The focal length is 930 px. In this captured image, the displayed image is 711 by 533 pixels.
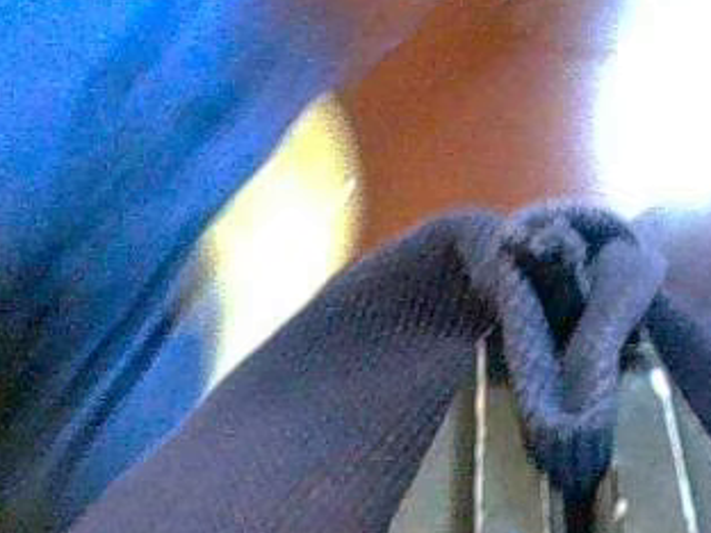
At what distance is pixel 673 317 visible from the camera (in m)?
0.104

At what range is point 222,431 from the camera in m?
0.115

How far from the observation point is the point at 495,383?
0.086 metres

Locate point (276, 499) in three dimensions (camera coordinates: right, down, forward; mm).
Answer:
(-8, 25, 105)

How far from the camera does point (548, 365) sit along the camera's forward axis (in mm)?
84

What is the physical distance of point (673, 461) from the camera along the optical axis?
0.075 meters

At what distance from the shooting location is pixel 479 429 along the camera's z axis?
0.081 meters

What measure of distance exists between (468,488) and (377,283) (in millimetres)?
41

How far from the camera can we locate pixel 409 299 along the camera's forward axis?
11.0 centimetres

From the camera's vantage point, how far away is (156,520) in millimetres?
113

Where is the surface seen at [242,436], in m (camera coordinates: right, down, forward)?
(-0.013, 0.020, 0.113)

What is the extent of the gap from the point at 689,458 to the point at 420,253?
4.5 cm

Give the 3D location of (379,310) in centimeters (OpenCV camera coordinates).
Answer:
(0.3, 0.5, 11.2)

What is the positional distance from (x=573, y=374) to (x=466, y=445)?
0.037ft

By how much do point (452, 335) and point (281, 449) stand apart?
0.023 m

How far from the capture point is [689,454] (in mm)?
76
